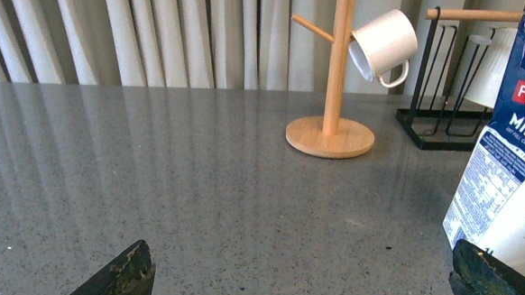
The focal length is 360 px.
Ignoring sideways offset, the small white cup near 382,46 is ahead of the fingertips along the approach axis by 37.5 cm.
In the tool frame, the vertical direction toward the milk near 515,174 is down.
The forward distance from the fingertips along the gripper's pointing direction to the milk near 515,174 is 14.3 cm.
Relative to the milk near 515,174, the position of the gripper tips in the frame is lower.
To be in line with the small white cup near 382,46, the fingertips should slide 13.7 cm to the right.
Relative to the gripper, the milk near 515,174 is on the right.
